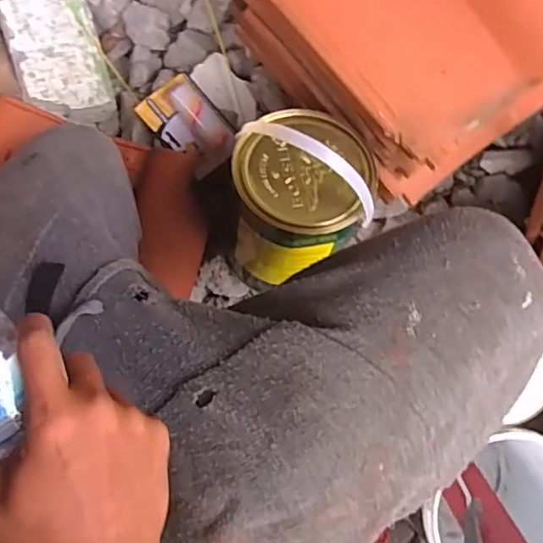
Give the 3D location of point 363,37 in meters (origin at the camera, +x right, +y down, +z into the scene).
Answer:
(0.111, -0.290, 0.714)

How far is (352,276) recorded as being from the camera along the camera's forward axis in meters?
0.40

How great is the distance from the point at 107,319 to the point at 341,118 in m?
0.40

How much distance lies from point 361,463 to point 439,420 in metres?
0.05

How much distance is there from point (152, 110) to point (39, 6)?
0.23m

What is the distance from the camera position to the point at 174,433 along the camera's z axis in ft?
1.29

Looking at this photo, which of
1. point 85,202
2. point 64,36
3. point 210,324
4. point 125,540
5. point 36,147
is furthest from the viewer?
point 64,36

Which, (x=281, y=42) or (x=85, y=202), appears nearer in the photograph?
(x=85, y=202)

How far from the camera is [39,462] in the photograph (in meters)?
0.28

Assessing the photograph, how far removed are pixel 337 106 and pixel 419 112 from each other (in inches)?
4.07

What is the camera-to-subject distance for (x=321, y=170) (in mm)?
661

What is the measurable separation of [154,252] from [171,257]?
0.91 inches

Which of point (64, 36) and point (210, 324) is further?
point (64, 36)

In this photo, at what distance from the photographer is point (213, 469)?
0.37 meters

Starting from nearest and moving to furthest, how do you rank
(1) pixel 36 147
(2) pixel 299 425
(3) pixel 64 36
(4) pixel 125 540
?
(4) pixel 125 540 → (2) pixel 299 425 → (1) pixel 36 147 → (3) pixel 64 36

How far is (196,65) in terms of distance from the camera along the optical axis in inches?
33.64

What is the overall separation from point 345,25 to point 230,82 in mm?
220

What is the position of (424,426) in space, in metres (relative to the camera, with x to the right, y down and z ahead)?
(0.090, 0.092, 0.357)

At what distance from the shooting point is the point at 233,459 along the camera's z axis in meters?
0.37

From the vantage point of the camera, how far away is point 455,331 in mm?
359

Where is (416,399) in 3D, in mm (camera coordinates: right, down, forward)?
(85, 75, 354)

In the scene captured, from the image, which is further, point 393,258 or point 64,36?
point 64,36

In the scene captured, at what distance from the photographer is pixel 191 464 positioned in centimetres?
38.2
